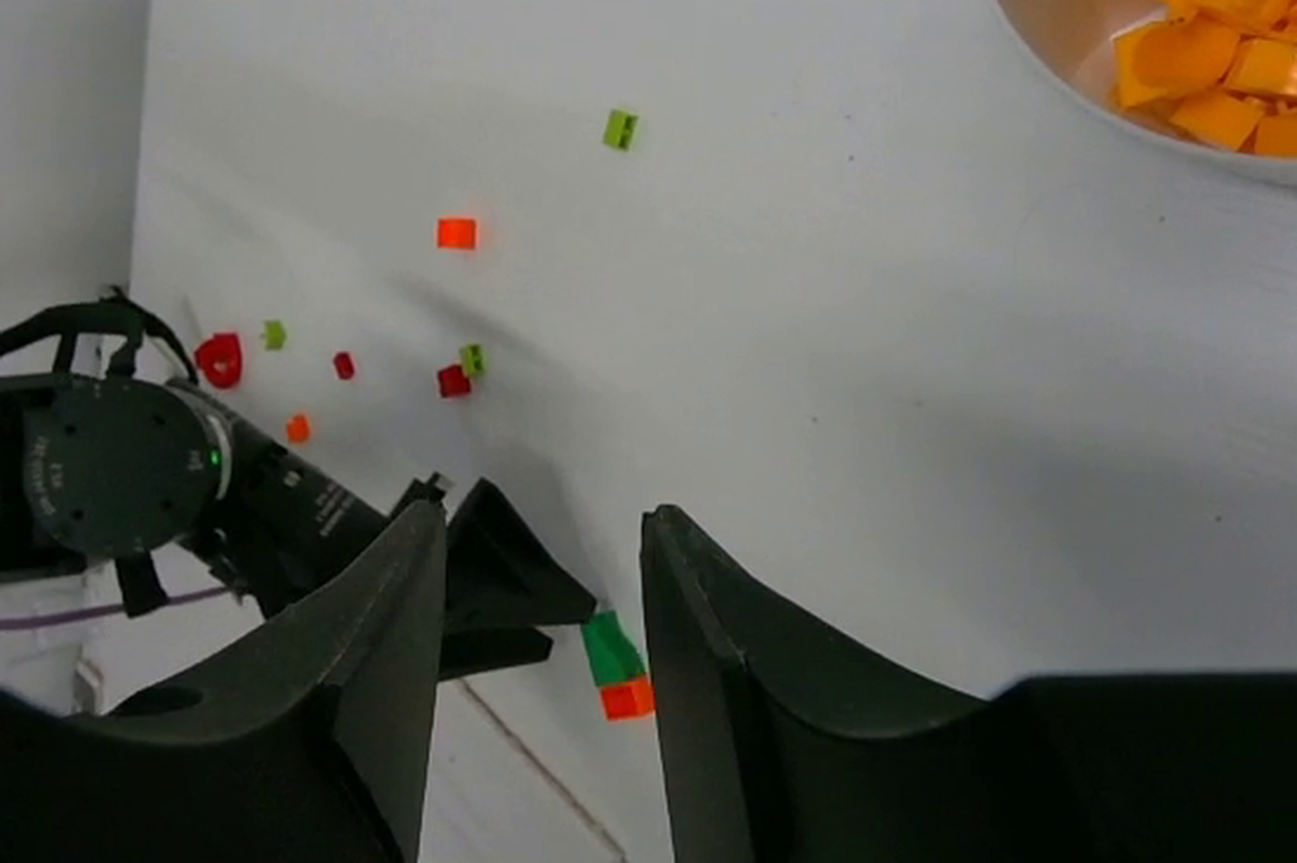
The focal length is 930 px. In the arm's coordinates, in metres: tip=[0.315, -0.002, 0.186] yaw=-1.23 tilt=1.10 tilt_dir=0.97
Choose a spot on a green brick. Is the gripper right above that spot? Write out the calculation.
Green brick: at (614, 656)
Where the gripper would land: (1052, 436)
Gap right in the picture ≈ -0.183 m
Gap up in the picture ≈ -0.113 m
Picture right, in the arm's axes = (cos(yaw), sin(yaw)) = (cos(-1.23), sin(-1.23)) = (0.334, -0.942)
Picture up, in the arm's axes = (-sin(yaw), cos(yaw)) = (0.942, 0.334)
Move = gap right · picture right + gap up · picture up = -0.183 · (0.334, -0.942) + (-0.113) · (0.942, 0.334) = (-0.168, 0.135) m
Target = tip + move = (0.315, -0.002) + (-0.168, 0.135) = (0.147, 0.133) m
Length of the move = √((-0.168)² + 0.135²) = 0.216 m
Lined up (within 0.02 m)? 0.216 ≥ 0.02, so no
